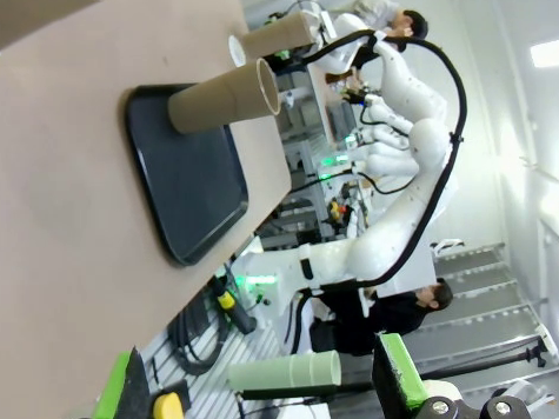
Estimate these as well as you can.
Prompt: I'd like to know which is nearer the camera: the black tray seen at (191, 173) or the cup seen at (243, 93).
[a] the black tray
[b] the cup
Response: b

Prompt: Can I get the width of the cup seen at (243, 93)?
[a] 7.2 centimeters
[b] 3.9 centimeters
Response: a

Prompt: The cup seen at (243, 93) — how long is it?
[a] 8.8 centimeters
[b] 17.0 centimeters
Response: b

